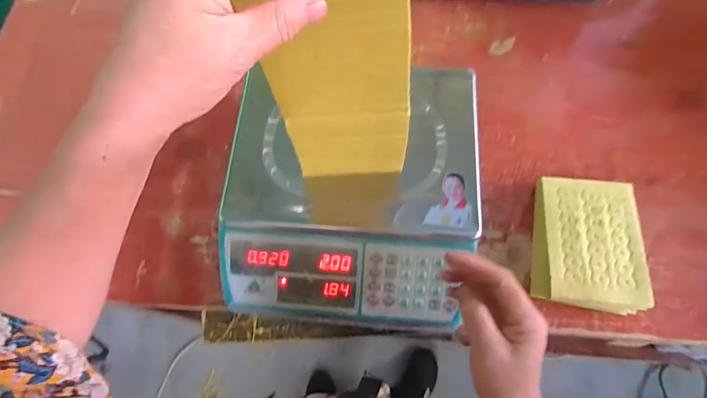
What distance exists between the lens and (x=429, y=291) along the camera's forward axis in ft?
1.557

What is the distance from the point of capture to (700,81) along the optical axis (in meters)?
0.634

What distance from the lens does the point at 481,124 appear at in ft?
1.998

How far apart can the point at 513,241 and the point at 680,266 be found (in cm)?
21.4

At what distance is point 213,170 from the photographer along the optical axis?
588 mm

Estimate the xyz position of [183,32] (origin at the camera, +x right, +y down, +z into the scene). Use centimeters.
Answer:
(-8.3, -8.1, 19.6)

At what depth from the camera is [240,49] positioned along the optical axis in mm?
212

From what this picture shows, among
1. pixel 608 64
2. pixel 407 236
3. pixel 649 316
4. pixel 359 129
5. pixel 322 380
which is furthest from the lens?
pixel 322 380

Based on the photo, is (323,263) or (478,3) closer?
(323,263)

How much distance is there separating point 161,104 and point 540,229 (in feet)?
1.571

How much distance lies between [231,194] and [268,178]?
0.046 meters

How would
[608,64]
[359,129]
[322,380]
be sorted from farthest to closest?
[322,380] → [608,64] → [359,129]

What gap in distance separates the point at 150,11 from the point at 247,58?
0.157 ft

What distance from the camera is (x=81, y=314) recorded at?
0.896 ft

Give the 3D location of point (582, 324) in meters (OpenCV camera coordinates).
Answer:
(0.287, 0.157, 0.507)

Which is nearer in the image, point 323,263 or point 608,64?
point 323,263

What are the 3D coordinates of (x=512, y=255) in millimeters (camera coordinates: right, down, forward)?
(212, 76, 543)

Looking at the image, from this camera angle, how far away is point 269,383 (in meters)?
1.295

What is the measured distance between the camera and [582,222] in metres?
0.513

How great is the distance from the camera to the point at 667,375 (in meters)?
1.284

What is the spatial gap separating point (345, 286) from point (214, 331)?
0.671 m

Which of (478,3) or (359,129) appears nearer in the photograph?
(359,129)

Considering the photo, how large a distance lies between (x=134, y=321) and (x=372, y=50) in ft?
4.321
